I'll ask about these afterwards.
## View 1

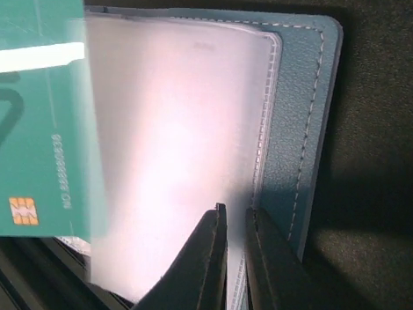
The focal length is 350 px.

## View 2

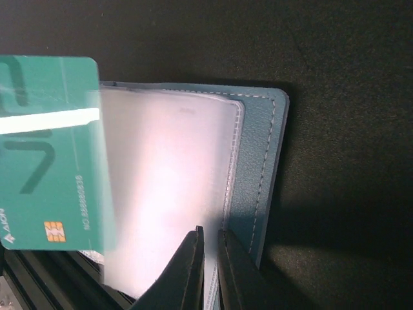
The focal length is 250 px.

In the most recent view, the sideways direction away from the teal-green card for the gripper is right.
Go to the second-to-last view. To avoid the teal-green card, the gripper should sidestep right.
